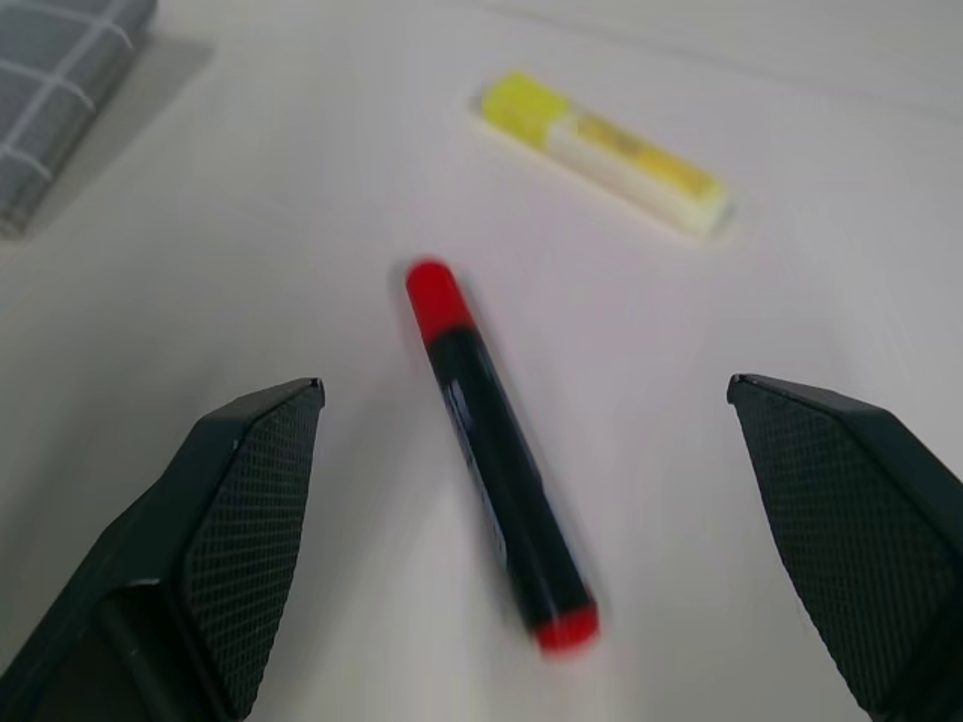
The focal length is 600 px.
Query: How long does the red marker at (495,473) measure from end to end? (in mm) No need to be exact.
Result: 128 millimetres
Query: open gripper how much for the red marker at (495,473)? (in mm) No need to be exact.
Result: 18 millimetres
